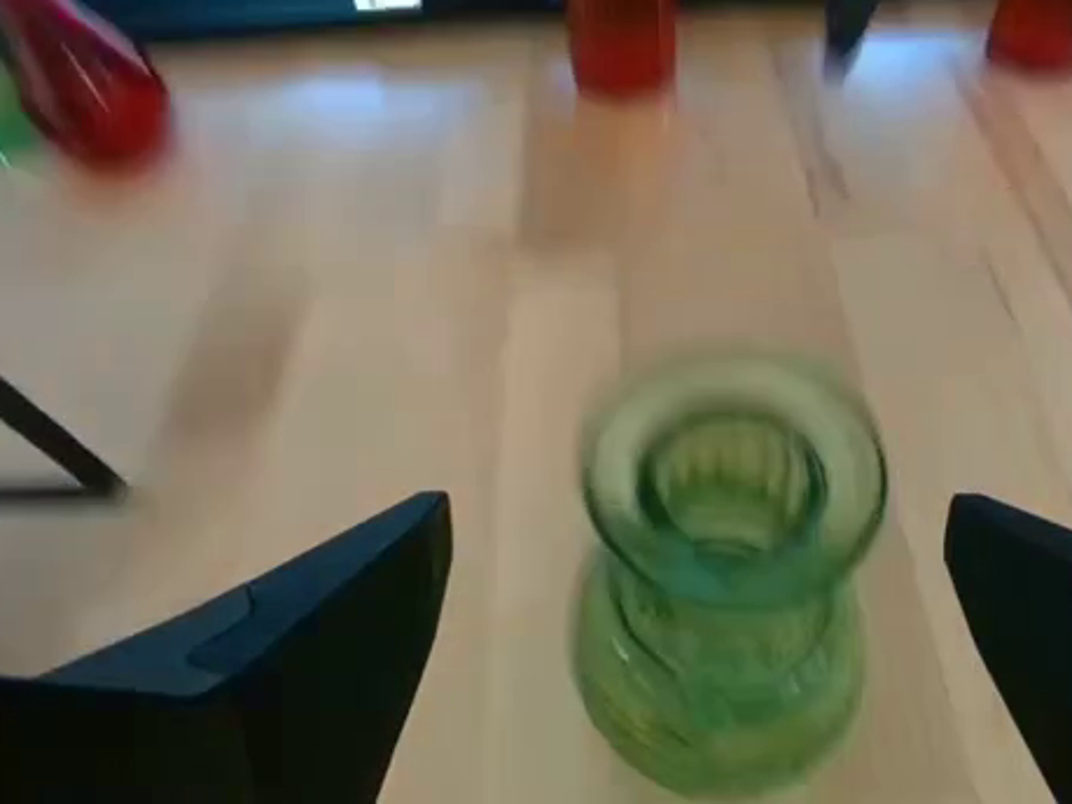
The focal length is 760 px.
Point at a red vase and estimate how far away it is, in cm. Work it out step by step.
Position in the image: (92, 87)
Opposite edges: (24, 96), (99, 20)
Size in pixels = √((99 − 24)² + (96 − 20)²) = 107 px
True size ≈ 5.3 cm
Distance from the camera = focal length × true size ÷ size in pixels = 760 × 5.3 ÷ 107 = 37.6 cm
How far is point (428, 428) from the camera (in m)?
0.293
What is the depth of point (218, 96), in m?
0.441
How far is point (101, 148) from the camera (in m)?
0.388
